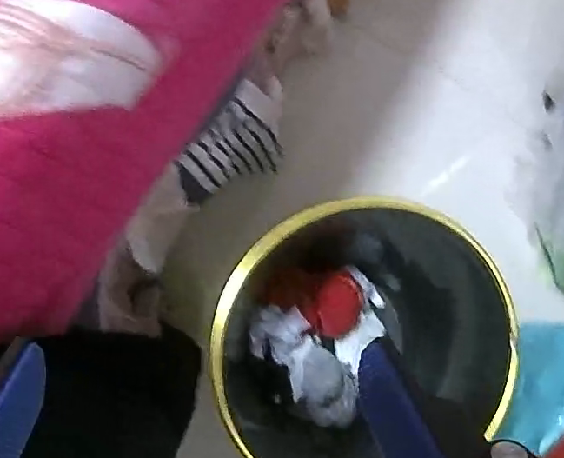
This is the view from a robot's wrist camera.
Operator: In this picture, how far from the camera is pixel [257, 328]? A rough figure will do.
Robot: About 55 centimetres
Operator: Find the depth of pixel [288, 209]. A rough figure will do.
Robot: About 66 centimetres
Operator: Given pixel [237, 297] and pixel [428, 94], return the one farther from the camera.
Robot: Pixel [428, 94]
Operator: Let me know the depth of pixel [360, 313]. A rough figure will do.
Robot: About 58 centimetres
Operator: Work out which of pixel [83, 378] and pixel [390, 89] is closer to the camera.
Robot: Pixel [83, 378]
